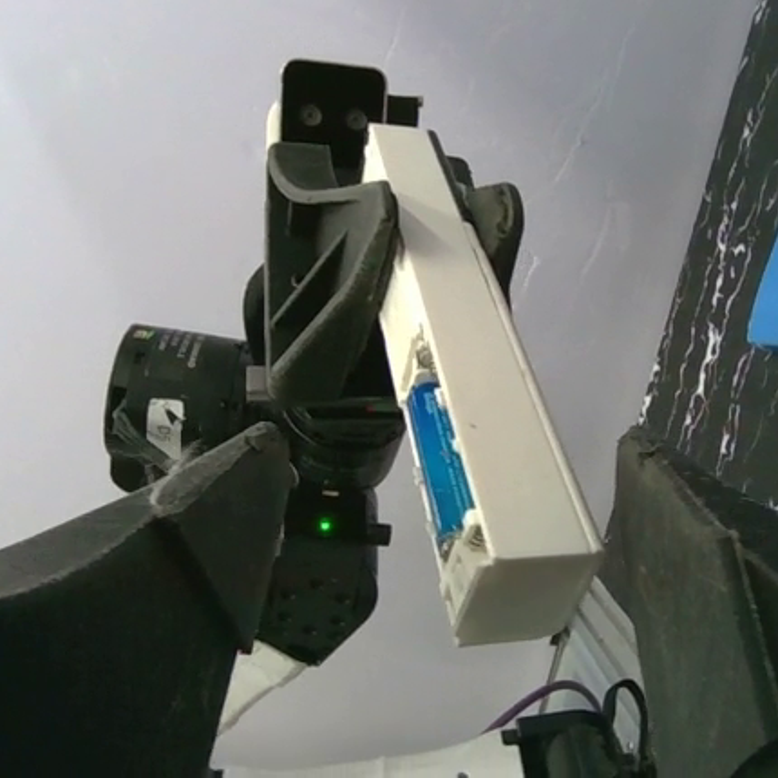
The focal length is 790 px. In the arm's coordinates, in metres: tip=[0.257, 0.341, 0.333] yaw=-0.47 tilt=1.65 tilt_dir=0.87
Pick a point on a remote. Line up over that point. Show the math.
Remote: pixel (487, 398)
Going straight down, the gripper lands at: (453, 446)
Offset right in the image ≈ 0.007 m
Offset up in the image ≈ 0.009 m
Image right, in the arm's axes = (cos(yaw), sin(yaw)) = (cos(-0.47), sin(-0.47)) = (0.892, -0.453)
Image up, in the arm's axes = (-sin(yaw), cos(yaw)) = (0.453, 0.892)
Move = offset right × image right + offset up × image up = 0.007 × (0.892, -0.453) + 0.009 × (0.453, 0.892) = (0.010, 0.005) m
New position = tip + move = (0.257, 0.341) + (0.010, 0.005) = (0.267, 0.346) m
Length of the move = √(0.010² + 0.005²) = 0.011 m
Lined up before moving (within 0.02 m)? 0.011 < 0.02, so yes
